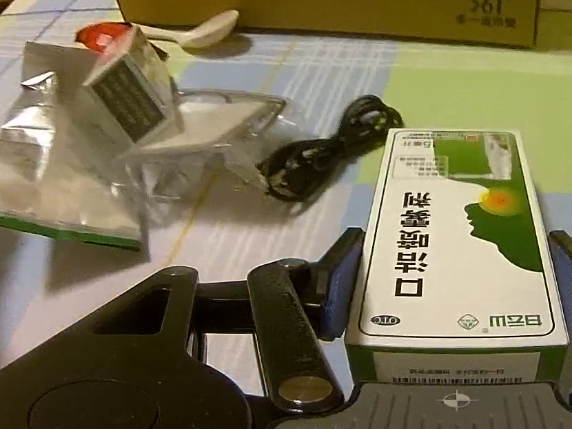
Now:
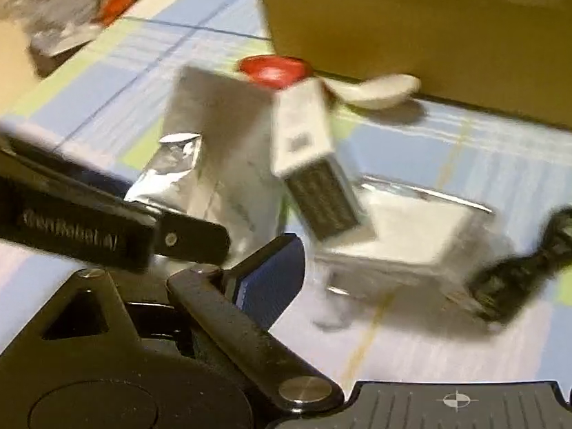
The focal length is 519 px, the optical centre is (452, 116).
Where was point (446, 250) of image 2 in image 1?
[235, 132]
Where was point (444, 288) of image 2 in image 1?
[230, 164]
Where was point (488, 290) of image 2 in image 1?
[283, 171]
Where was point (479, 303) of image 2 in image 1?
[269, 181]
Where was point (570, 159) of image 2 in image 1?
[381, 61]
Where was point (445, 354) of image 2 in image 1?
[250, 239]
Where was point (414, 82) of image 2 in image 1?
[236, 13]
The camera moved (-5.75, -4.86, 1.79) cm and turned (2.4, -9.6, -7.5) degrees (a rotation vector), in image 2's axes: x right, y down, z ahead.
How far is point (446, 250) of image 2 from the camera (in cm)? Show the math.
Match in image 1: (235, 132)
Lens distortion: too large to triangulate
Estimated depth ≈ 20.3 cm
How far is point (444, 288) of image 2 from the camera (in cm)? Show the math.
Match in image 1: (230, 164)
Lens distortion: too large to triangulate
Estimated depth ≈ 20.2 cm
